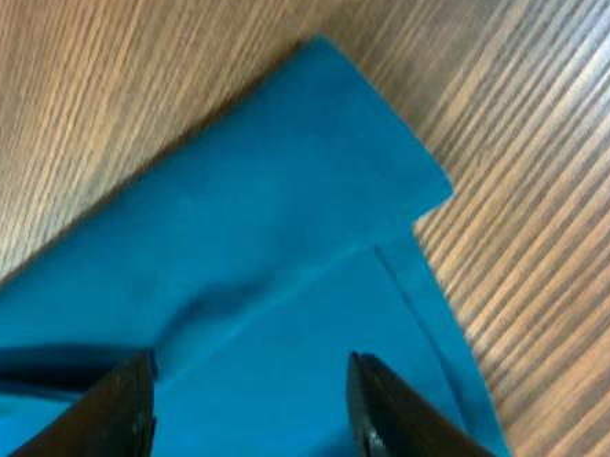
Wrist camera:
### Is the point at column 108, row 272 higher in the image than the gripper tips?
Yes.

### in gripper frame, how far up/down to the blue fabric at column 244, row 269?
Down 3.6cm.

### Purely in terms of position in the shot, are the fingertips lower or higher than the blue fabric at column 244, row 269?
Lower.

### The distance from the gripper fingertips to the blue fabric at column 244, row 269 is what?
Approx. 10.4cm.

